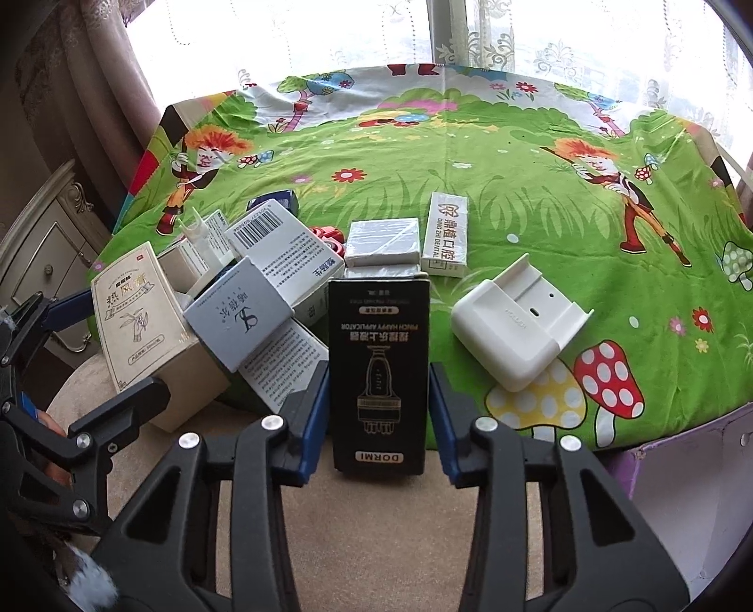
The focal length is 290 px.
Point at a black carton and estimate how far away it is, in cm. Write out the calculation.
Pixel: (377, 319)
Edges: (330, 376), (427, 376)
Span in pixels = 427 - 330 = 97 px
Physical span ≈ 3.7 cm
Depth = focal length · physical span / span in pixels = 290 · 3.7 / 97 = 11.1 cm
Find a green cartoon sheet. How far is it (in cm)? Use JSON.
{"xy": [607, 189], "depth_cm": 24.7}
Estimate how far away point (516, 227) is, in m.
0.221
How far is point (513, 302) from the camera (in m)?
0.152
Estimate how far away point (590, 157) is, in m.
0.299
